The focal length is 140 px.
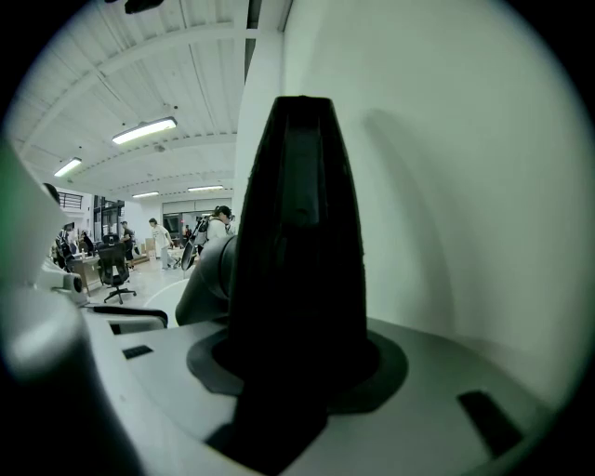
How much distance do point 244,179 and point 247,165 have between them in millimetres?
61

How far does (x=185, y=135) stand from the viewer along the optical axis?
1.89 meters

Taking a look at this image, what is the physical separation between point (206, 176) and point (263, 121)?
463.2 cm

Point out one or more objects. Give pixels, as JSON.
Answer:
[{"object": "nozzle", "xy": [297, 232]}]

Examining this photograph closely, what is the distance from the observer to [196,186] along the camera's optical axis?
4176 mm

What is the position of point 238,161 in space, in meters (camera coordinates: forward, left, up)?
(0.467, 0.222, 0.287)

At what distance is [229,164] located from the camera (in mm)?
3504

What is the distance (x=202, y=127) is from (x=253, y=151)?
263.9 cm

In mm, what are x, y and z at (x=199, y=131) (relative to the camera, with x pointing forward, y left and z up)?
(1922, 1830, 1979)

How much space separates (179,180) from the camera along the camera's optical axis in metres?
3.63

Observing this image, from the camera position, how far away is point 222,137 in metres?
2.19

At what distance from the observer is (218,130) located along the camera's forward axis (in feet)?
6.68

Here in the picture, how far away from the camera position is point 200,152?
8.535 ft

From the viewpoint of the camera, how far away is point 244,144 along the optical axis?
1.537 ft
